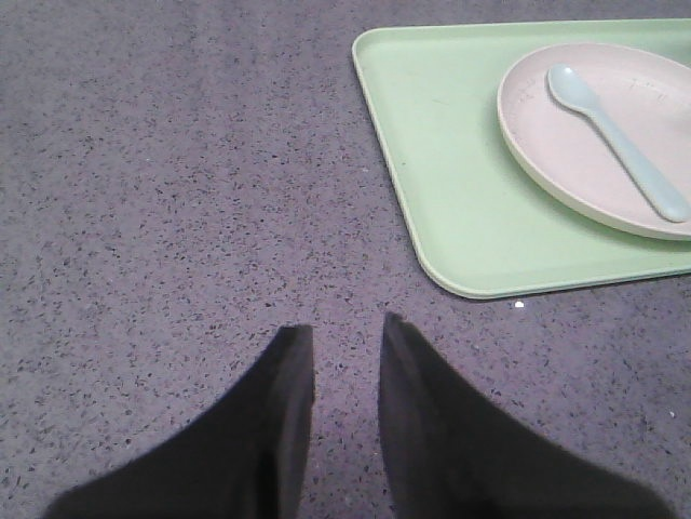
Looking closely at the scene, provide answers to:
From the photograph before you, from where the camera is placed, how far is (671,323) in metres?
0.309

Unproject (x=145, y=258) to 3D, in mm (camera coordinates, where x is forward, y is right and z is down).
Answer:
(308, -116, 14)

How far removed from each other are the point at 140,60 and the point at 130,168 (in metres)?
0.119

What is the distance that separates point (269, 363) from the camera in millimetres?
98

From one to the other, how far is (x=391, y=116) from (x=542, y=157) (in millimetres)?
113

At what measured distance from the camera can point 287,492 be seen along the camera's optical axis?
86 mm

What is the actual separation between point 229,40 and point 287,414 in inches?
16.42

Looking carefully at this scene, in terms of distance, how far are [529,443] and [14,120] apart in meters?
0.405

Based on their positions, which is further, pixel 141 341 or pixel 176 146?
pixel 176 146

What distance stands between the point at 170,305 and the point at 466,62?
1.032 feet

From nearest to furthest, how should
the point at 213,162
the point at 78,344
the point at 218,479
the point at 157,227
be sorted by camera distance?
the point at 218,479 < the point at 78,344 < the point at 157,227 < the point at 213,162

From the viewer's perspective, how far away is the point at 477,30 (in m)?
0.470

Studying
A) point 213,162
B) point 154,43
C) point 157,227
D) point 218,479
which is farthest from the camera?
point 154,43

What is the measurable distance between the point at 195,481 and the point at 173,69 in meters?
0.407

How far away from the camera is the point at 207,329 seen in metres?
0.284

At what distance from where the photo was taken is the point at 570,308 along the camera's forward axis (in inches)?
12.20

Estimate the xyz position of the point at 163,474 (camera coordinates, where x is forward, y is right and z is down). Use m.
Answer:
(0.064, -0.022, 0.028)

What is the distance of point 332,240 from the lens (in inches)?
12.86

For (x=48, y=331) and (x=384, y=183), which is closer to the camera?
(x=48, y=331)

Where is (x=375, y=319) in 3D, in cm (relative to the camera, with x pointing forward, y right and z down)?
(29.5, 1.6, 4.7)

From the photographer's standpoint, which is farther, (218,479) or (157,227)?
(157,227)

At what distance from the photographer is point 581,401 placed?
0.904 feet

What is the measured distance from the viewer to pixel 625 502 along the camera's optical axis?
0.190ft
